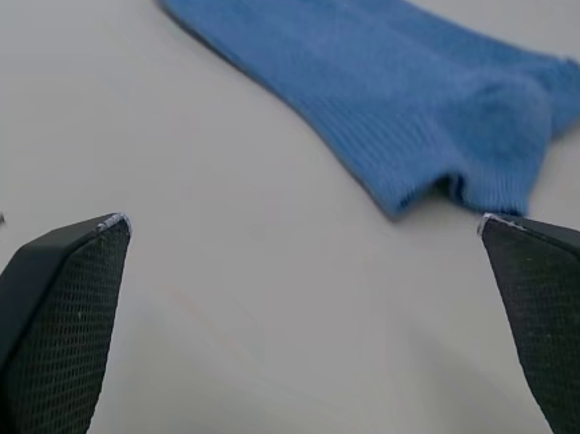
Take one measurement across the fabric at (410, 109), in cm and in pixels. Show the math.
True span ~ 18.7 cm
Edges: (167, 10), (542, 163)
Span in the image = sqrt((542 - 167)**2 + (163 - 10)**2) = 405 px
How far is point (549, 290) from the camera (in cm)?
8.0
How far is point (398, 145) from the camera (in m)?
0.199
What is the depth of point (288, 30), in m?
0.266
